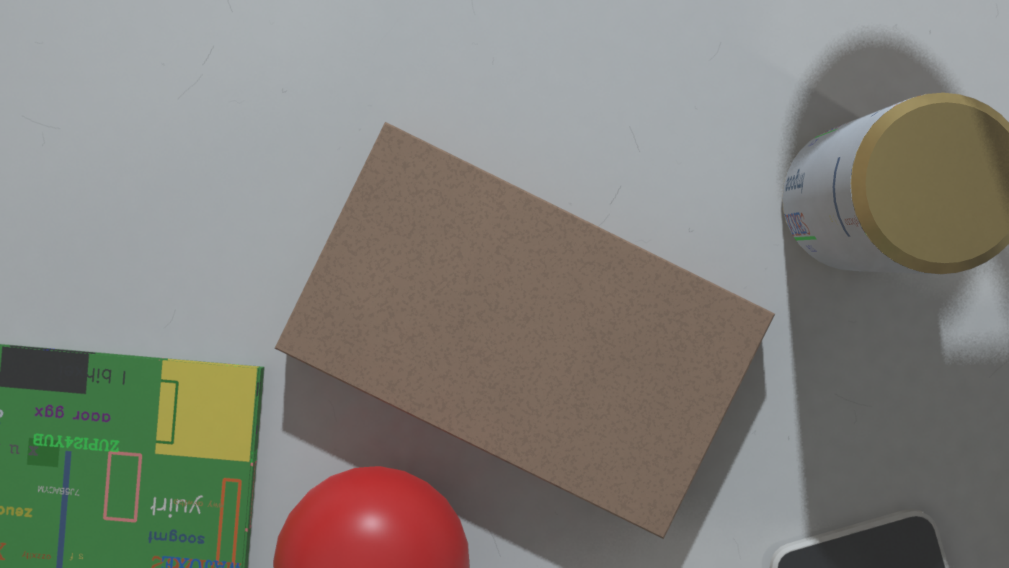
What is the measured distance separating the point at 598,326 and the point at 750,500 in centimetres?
11.4

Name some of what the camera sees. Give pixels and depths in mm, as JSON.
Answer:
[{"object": "box", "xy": [524, 330], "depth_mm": 547}]

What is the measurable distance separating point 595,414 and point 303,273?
149mm

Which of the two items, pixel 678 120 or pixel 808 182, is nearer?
pixel 808 182

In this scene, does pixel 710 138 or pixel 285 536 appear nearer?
pixel 285 536

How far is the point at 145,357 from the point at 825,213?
30.7 centimetres

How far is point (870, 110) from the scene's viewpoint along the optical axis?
1.897 ft

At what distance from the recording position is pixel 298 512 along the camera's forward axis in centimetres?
52.8

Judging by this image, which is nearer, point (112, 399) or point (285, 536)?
point (285, 536)

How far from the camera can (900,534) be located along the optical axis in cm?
57.4

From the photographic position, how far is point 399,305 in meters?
0.547

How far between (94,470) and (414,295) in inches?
6.60

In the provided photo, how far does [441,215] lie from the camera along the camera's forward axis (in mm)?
546

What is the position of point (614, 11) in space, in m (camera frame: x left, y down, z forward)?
(-0.050, -0.124, 0.577)

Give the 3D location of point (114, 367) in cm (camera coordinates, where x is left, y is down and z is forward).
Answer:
(17.6, 3.8, 57.1)

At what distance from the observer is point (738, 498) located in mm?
582

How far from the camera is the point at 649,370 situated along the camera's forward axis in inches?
21.56

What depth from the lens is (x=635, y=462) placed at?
54.9 centimetres
